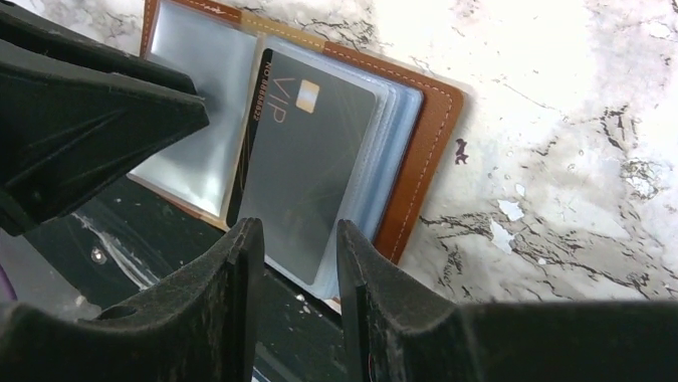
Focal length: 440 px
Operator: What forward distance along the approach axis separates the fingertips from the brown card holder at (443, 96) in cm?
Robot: approximately 3.6 centimetres
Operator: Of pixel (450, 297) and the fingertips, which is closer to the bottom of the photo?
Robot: pixel (450, 297)
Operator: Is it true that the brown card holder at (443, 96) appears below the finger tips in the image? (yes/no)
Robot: no
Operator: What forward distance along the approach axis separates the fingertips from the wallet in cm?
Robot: approximately 8.8 centimetres
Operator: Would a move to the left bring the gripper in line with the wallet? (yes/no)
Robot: yes
